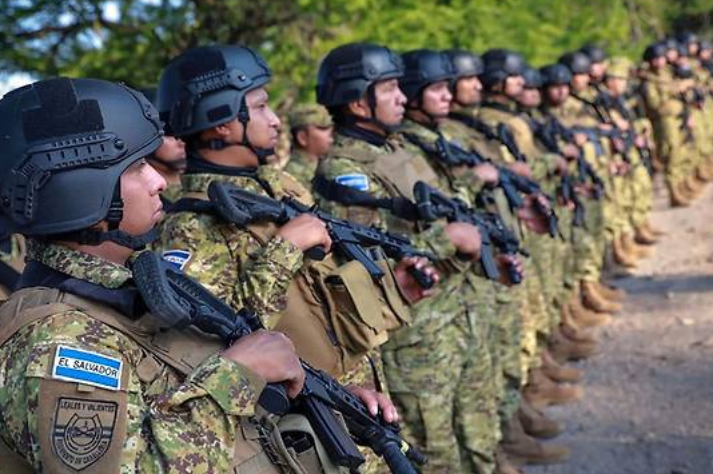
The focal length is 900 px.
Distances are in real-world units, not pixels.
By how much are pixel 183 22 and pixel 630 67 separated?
7393 millimetres

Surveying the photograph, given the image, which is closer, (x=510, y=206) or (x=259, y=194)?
(x=259, y=194)

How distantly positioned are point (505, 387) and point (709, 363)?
6.59ft

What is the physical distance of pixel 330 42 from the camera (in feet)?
29.7

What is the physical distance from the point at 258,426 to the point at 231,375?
0.31 meters

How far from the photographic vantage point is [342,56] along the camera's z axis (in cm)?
424

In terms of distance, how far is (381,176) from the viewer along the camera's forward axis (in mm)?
4018

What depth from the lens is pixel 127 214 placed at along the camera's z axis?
203 cm

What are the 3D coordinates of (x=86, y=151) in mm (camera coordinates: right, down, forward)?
(-574, -181, 1906)

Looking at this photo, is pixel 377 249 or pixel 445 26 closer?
pixel 377 249

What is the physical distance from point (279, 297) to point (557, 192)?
494 cm

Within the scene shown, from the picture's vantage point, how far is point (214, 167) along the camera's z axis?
3044 mm

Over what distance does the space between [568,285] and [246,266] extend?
18.0ft

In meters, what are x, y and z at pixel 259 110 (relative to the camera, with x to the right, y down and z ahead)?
(-0.33, -0.44, 3.10)

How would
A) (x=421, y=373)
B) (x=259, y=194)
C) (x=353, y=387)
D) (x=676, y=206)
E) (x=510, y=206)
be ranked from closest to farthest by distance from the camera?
1. (x=353, y=387)
2. (x=259, y=194)
3. (x=421, y=373)
4. (x=510, y=206)
5. (x=676, y=206)

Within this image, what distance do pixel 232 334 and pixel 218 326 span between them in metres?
0.06

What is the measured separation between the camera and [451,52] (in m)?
5.47

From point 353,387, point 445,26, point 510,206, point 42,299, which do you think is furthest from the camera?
point 445,26

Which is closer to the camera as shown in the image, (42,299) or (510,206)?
(42,299)

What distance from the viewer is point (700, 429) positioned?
5.48m

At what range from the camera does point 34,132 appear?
6.18 feet

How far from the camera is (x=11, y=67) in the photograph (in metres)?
7.00

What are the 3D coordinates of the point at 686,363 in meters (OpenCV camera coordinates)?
(2.47, 0.95, 6.70)
